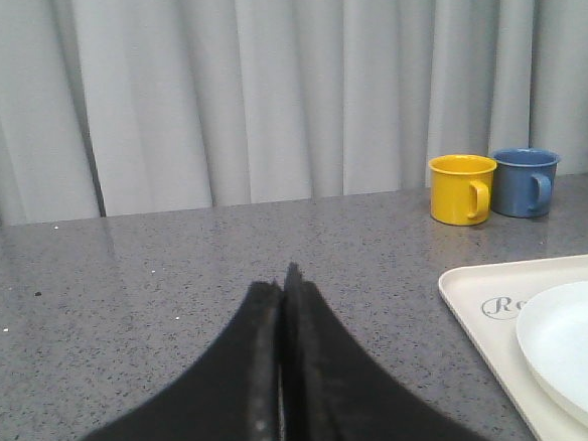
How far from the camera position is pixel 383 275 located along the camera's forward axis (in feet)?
1.632

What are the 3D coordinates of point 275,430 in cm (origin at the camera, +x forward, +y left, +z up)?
(6.5, 0.2, -2.7)

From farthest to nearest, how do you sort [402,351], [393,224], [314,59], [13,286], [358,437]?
[314,59]
[393,224]
[13,286]
[402,351]
[358,437]

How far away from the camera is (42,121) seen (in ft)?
2.099

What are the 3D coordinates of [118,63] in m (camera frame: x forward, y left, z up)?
(0.621, 0.223, 0.199)

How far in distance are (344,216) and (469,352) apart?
0.960 ft

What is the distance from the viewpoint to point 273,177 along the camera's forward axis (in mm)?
703

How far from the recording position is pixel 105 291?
503 mm

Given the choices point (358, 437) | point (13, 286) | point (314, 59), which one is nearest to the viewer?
point (358, 437)

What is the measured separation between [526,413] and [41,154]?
62.5cm

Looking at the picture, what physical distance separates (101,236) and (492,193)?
50.2 cm

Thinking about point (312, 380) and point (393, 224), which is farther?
point (393, 224)

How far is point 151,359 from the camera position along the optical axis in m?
0.397

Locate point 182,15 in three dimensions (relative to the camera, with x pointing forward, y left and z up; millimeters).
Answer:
(623, 142, 261)

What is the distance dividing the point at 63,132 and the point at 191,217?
0.660ft

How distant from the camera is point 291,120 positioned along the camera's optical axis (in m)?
0.673

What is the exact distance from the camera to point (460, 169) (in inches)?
24.56

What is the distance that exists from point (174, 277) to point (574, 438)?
0.372 metres

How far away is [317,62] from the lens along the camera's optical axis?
66.2cm

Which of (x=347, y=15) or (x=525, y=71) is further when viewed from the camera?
(x=525, y=71)

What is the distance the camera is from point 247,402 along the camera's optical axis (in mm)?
69

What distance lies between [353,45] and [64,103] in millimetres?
384
